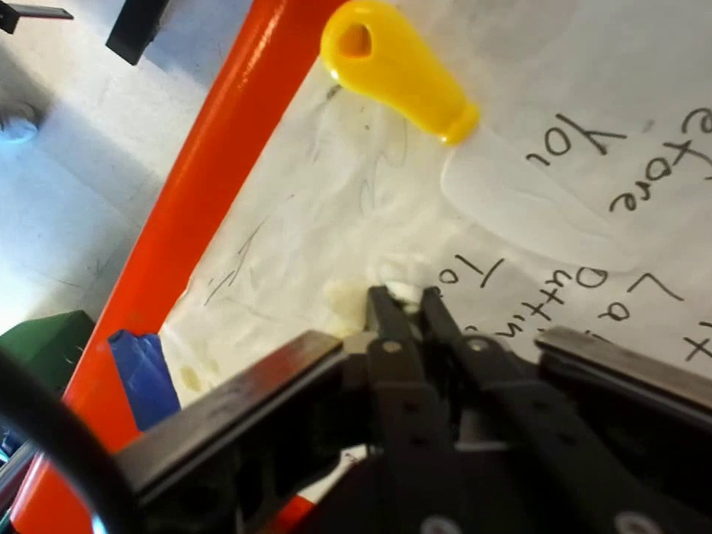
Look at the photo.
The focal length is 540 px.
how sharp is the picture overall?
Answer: a bit soft and blurry
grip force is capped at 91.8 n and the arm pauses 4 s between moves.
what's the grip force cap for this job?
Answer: 91.8 n
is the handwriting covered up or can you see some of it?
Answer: some of the handwriting is in plain view, though part of it is hidden or cut off.
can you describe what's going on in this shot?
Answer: a dark gripper is reaching over a whitish, written-on sheet with an orange-red edge beside it. a tool with a yellow handle and a see-through blade lies on the sheet, and there's a piece of blue tape on the edge. a pale floor shows at the upper left.
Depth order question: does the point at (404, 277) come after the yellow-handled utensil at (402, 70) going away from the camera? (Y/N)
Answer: Y
